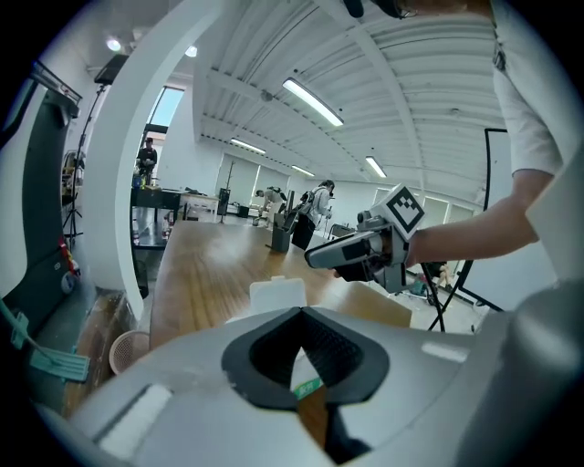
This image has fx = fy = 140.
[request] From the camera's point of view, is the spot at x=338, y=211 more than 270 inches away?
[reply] no
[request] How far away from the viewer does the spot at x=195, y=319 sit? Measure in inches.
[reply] 6.9 inches
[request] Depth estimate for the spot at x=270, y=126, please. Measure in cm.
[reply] 299.7 centimetres
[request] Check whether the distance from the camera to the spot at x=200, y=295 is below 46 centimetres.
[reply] yes
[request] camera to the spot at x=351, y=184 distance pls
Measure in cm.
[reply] 455.0 centimetres
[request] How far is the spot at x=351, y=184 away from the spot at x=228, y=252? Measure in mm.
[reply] 5024 millimetres
